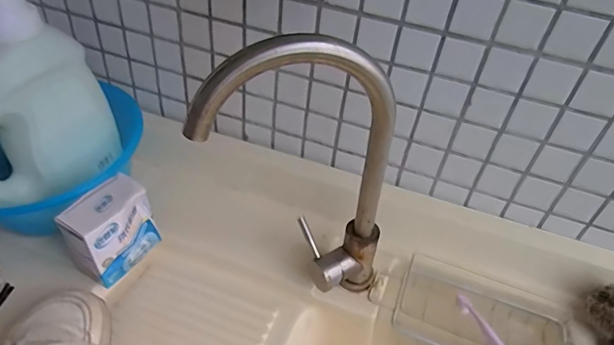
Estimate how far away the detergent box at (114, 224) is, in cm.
50.9
